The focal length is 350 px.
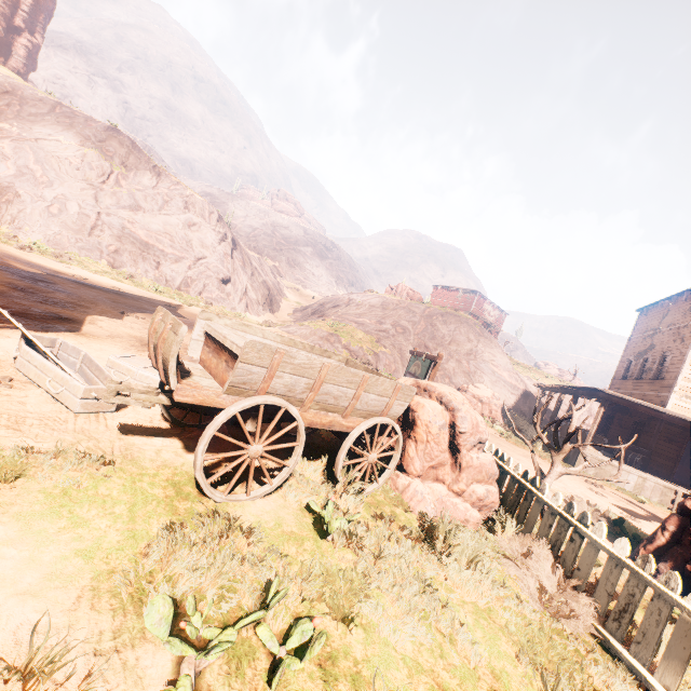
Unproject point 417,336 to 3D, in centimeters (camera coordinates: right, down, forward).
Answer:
(669, -85, 3219)

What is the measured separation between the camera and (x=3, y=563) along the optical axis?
205cm

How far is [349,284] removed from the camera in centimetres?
7025

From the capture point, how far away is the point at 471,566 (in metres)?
3.59

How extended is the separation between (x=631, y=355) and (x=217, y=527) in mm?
28936

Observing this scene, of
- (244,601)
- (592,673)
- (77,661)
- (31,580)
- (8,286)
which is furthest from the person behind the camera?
(8,286)

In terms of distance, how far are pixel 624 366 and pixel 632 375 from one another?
5.43ft

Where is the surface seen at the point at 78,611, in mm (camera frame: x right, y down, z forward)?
(-1499, 1492, 1938)

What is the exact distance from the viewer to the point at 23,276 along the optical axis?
36.8 ft

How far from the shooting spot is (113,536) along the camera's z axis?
2553 mm

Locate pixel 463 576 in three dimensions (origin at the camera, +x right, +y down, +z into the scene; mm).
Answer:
(1196, 2331, 3494)

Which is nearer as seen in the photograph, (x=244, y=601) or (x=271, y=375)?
(x=244, y=601)

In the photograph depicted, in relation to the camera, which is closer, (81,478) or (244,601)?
(244,601)

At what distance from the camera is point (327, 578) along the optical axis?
276 cm

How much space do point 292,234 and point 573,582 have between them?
68.9 metres

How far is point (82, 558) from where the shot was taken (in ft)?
7.41

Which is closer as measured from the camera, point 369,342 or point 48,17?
point 369,342

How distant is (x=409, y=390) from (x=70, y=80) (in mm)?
101458

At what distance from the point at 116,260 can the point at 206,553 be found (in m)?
29.6

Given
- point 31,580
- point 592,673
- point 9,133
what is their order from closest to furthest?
point 31,580, point 592,673, point 9,133

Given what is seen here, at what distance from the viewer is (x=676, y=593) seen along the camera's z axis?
122 inches

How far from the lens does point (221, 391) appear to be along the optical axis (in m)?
3.39

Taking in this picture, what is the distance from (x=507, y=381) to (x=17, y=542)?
114ft
